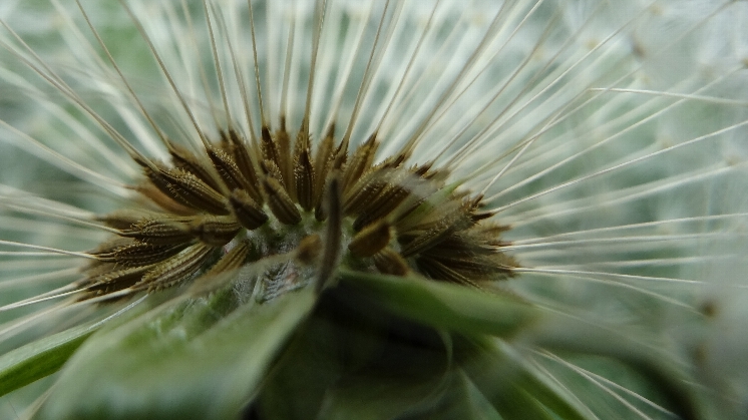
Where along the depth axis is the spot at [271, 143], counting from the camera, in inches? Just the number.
2.0
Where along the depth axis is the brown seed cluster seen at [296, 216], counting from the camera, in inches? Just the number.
1.9
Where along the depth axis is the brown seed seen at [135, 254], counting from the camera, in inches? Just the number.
1.9
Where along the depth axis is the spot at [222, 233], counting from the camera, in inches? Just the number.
1.9
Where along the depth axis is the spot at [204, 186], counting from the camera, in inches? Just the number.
1.9
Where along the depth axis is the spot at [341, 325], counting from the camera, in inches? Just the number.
1.7
